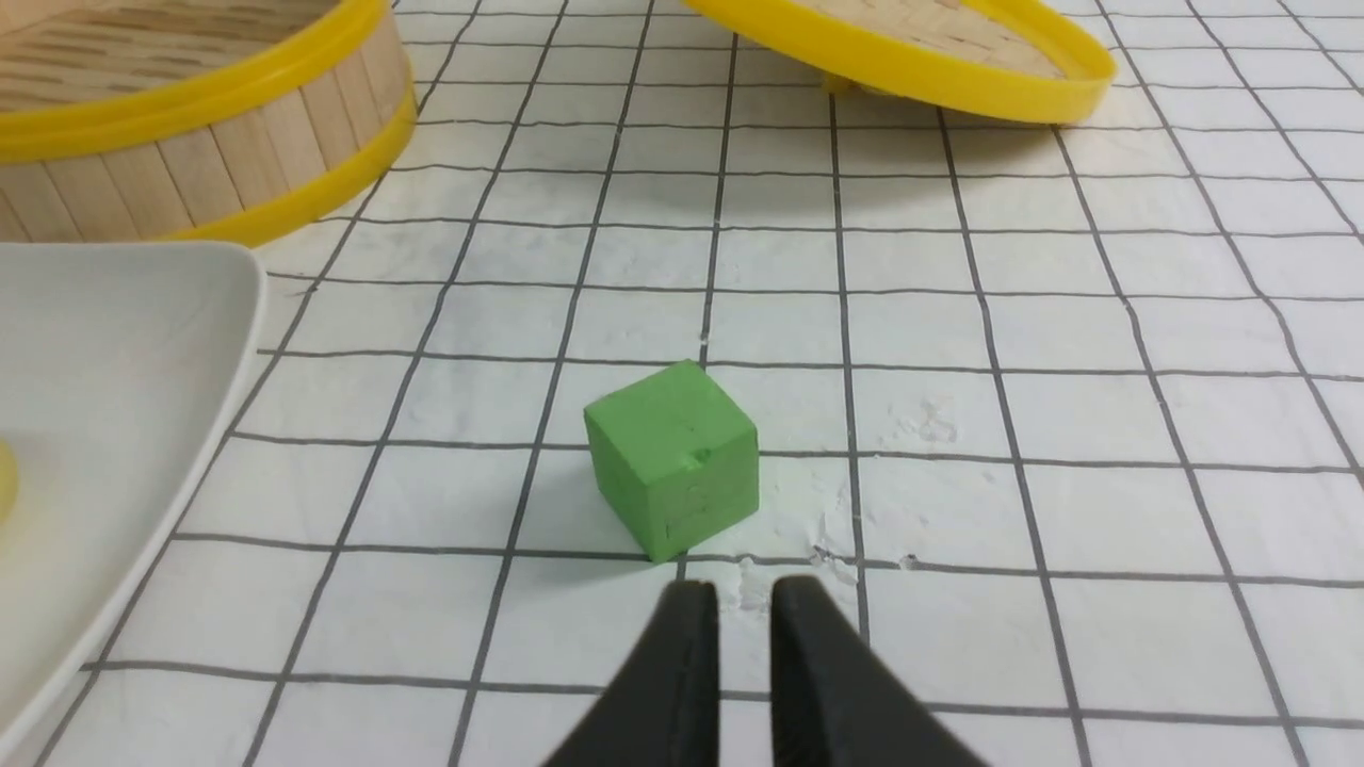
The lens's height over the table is twenty-one centimetres.
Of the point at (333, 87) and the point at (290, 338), the point at (333, 87) is higher.
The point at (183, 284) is two centimetres above the table.
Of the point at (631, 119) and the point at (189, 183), the point at (631, 119) is lower.
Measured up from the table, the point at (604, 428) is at four centimetres.
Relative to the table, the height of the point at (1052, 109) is three centimetres.
